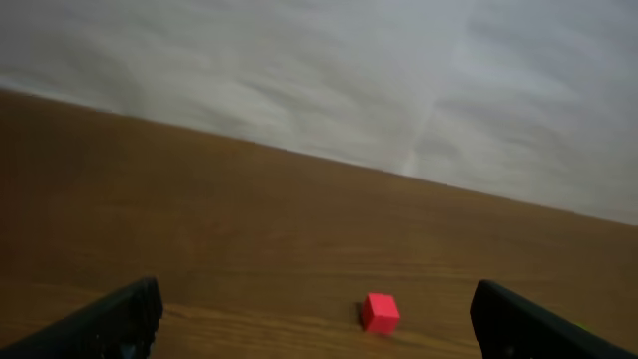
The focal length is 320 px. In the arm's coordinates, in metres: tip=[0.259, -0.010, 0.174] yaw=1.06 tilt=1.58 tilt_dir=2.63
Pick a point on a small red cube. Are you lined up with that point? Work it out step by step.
Small red cube: at (380, 313)
Spot straight below the gripper: below the picture
Gap right in the picture ~ 0.097 m
Gap up in the picture ~ 0.148 m
Picture right, in the arm's axes = (cos(yaw), sin(yaw)) = (cos(1.06), sin(1.06)) = (0.489, 0.872)
Picture up, in the arm's axes = (-sin(yaw), cos(yaw)) = (-0.872, 0.489)
Move = gap right * picture right + gap up * picture up = 0.097 * (0.489, 0.872) + 0.148 * (-0.872, 0.489) = (-0.082, 0.157) m
Target = tip + move = (0.259, -0.010) + (-0.082, 0.157) = (0.177, 0.147) m
Distance to move = sqrt((-0.082)**2 + 0.157**2) = 0.177 m
Lined up (within 0.02 m)? 0.177 >= 0.02, so no
